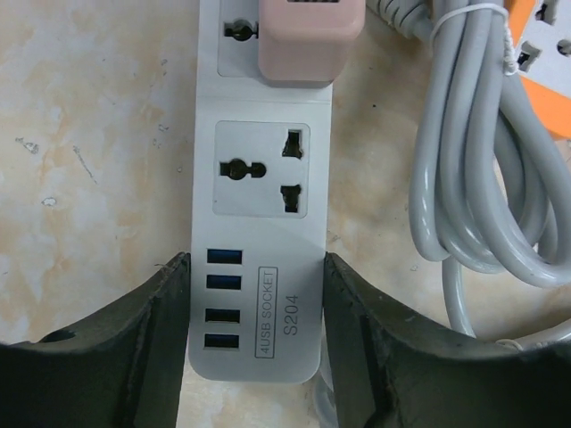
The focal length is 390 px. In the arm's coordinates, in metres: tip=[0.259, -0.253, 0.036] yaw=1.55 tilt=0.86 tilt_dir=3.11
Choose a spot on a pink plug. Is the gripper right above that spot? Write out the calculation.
Pink plug: at (310, 28)
Where the gripper would land: (257, 263)
Offset right in the picture ≈ 0.012 m
Offset up in the picture ≈ 0.064 m
Picture right, in the arm's axes = (cos(yaw), sin(yaw)) = (cos(1.55), sin(1.55)) = (0.021, 1.000)
Picture up, in the arm's axes = (-sin(yaw), cos(yaw)) = (-1.000, 0.021)
Move = offset right × picture right + offset up × picture up = 0.012 × (0.021, 1.000) + 0.064 × (-1.000, 0.021) = (-0.064, 0.013) m
Target = tip + move = (0.259, -0.253) + (-0.064, 0.013) = (0.195, -0.240) m
Distance to move = √((-0.064)² + 0.013²) = 0.065 m
Lined up (within 0.02 m)? 0.065 ≥ 0.02, so no
